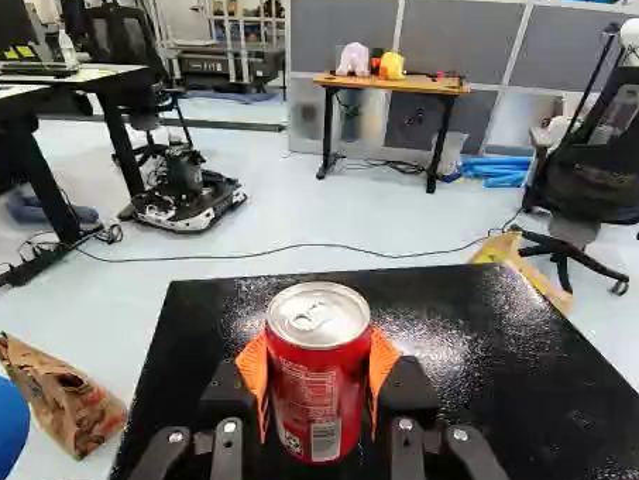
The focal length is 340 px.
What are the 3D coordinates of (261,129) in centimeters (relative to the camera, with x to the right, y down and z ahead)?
(-65.6, -122.3, 400.3)

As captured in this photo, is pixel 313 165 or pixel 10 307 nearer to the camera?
pixel 10 307

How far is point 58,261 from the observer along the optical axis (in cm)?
175.6

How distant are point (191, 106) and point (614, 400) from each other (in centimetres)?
502.4

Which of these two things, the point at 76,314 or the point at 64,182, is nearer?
the point at 76,314

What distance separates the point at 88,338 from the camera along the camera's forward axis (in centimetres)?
132.0

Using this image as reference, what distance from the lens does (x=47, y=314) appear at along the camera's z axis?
4.686ft

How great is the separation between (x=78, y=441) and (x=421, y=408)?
3.846 feet

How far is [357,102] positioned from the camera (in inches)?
114.97

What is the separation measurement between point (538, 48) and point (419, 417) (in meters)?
3.25

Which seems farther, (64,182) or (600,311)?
(64,182)

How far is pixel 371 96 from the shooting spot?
113.35 inches

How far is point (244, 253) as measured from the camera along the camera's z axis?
1.88 meters

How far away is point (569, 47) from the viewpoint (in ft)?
8.48

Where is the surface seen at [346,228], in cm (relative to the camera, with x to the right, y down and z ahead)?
(16.8, -6.7, 218.0)

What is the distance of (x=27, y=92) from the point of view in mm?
1398

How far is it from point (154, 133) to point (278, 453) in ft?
12.91

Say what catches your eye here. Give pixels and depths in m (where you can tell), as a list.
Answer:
- brown bag (62, 394): 0.809 m
- mesh office chair (597, 182)
- wooden table (422, 85): 2.379 m
- low machine (191, 192): 2.103 m
